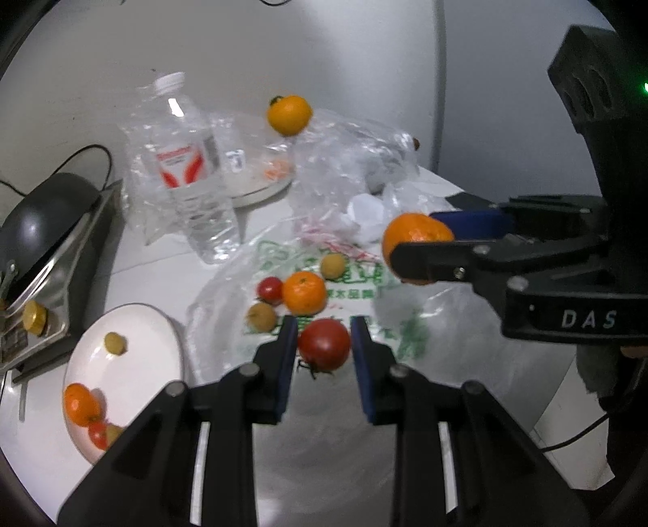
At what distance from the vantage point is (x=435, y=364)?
0.178 m

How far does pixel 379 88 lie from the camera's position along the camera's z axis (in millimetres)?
575

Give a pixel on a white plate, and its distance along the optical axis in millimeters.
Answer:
[134,357], 184 millimeters

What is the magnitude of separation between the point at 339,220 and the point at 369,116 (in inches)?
21.69

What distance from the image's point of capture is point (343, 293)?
24.3 cm

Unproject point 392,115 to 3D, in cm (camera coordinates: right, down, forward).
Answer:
(21.7, -45.1, 64.9)

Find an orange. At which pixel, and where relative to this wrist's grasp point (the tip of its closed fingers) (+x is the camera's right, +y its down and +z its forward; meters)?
[288,114], offset (-0.067, -0.333, 0.308)

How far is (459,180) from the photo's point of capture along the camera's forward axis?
53.8 cm

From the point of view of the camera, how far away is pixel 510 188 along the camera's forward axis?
407mm

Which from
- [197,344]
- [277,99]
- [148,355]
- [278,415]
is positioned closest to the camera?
[278,415]

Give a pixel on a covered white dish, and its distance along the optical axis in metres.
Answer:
(259, 187), 0.346 metres

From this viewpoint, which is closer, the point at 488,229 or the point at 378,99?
the point at 488,229

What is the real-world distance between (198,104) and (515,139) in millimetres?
684

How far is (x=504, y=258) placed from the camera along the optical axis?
69 mm

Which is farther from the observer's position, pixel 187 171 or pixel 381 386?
pixel 187 171

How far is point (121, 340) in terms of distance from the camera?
186 mm

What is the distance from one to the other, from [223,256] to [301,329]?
14.2 cm

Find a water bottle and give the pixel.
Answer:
(194, 170)

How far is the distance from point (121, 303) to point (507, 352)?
17.38 inches

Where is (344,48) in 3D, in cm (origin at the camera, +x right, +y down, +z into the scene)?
(5.7, -55.1, 46.4)

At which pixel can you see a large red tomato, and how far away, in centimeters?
[324, 344], 11.2 centimeters

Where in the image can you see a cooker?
[44,226]

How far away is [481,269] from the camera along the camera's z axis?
0.080 metres
